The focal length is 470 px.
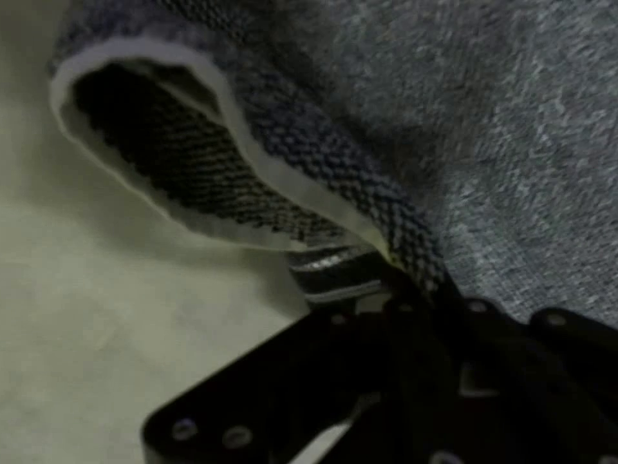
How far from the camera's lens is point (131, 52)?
0.16 m

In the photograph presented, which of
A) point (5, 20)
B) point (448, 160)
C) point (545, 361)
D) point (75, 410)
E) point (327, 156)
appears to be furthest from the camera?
point (75, 410)

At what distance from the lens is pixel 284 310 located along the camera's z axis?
283 millimetres

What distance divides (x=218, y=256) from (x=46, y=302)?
12.4cm

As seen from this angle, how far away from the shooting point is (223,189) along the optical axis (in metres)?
0.19

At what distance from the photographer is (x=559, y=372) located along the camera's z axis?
3.63 inches

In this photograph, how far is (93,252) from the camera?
288 millimetres

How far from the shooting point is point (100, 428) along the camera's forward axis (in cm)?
34.6

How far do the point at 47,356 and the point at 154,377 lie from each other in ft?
0.25

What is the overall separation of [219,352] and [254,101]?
18.7cm

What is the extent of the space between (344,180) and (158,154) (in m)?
0.08

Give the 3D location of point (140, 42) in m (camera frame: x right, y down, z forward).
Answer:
(-0.055, -0.062, 0.159)

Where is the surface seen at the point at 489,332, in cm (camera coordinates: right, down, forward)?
(4.4, 2.4, 11.2)

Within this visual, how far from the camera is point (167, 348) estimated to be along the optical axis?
30.8 centimetres

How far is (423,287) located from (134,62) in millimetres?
125

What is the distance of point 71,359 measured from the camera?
0.33 meters

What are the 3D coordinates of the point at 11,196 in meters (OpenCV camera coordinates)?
(-0.172, -0.020, 0.283)

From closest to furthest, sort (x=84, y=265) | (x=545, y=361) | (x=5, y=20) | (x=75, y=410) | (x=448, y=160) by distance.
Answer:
(x=545, y=361), (x=448, y=160), (x=5, y=20), (x=84, y=265), (x=75, y=410)

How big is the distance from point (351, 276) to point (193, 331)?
15.0 cm

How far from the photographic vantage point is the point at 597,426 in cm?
7.5

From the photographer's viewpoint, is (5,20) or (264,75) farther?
(5,20)

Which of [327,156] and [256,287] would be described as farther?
[256,287]

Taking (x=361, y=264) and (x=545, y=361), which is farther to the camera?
(x=361, y=264)
